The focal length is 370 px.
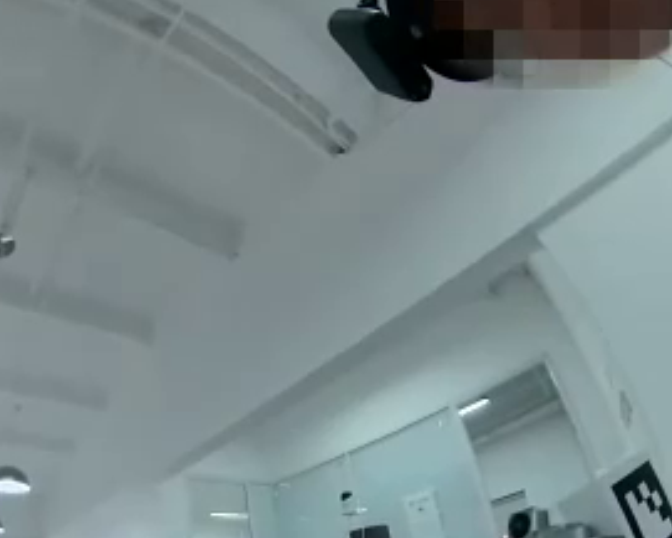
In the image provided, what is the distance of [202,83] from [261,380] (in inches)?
90.81

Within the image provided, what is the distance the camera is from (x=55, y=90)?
7.551 ft

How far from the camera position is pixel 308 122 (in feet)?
9.935

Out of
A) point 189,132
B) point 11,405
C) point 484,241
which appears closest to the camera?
point 484,241

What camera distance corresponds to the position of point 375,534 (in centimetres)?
180.8

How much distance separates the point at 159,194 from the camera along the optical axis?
323.0 cm

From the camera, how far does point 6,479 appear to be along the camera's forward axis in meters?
2.680

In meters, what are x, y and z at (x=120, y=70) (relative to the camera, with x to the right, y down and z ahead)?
(-1.363, -1.519, 2.432)

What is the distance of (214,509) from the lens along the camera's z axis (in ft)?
13.919

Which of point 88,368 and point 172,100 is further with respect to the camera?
point 88,368

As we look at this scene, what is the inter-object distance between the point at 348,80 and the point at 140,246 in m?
2.360

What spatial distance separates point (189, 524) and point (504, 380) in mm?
4138

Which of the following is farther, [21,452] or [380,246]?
[21,452]

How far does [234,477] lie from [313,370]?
358.1 centimetres

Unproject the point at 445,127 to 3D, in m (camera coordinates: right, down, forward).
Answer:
(0.763, -0.981, 2.815)

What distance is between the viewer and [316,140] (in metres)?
3.134

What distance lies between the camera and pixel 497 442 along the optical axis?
4.556 meters

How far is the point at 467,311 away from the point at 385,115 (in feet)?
8.370

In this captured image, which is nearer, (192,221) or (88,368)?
(192,221)

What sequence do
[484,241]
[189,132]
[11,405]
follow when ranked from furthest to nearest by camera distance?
[11,405], [189,132], [484,241]

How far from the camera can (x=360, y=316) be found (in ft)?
8.399

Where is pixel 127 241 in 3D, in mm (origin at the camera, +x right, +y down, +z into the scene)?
(-1964, -376, 3401)

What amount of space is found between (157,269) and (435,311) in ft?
9.138
